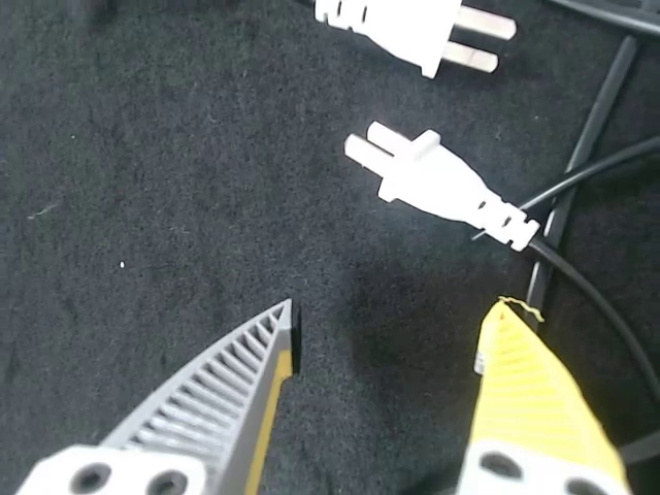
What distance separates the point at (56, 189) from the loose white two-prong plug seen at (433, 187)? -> 15.1 centimetres.
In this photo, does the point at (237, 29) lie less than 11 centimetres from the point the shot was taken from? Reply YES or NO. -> NO.
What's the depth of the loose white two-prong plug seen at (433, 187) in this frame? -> 12.1 centimetres.
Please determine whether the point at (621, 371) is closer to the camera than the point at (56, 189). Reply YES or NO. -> YES.
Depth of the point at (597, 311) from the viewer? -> 12.1 centimetres.
